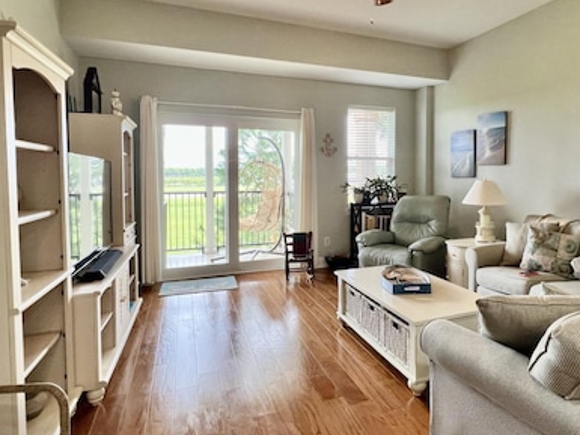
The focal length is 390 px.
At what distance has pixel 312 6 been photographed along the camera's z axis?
3.67 m

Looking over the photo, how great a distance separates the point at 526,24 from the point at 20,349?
458 cm

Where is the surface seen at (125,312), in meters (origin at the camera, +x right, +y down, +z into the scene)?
(-1.19, 0.70, 3.28)

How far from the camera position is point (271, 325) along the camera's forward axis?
3.41 metres

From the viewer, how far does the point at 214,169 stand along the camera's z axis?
4938mm

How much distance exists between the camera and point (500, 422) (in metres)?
1.31

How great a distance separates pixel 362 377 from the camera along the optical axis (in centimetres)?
250

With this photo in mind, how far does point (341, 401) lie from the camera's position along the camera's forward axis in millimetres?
2261

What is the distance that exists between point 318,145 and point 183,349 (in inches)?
120

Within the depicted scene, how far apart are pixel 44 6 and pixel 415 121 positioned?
14.3 feet

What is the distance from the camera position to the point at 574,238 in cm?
280

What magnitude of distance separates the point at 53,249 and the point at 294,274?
3.18 metres

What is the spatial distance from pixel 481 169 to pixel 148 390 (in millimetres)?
3915

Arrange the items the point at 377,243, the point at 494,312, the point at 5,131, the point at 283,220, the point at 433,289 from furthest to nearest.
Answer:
the point at 283,220 > the point at 377,243 > the point at 433,289 > the point at 5,131 > the point at 494,312

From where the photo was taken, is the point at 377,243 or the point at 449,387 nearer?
the point at 449,387

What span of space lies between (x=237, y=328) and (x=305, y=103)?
301 cm

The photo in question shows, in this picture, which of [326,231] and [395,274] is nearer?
[395,274]

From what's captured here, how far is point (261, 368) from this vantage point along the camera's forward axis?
8.91 feet

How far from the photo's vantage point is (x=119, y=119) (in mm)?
3465

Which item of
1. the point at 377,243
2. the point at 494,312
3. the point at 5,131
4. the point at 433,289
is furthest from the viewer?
the point at 377,243

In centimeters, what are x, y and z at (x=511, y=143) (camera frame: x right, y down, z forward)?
(244, -81, 386)

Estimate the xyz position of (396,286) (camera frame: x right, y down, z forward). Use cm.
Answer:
(75, 47, 263)

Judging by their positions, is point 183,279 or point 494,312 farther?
point 183,279
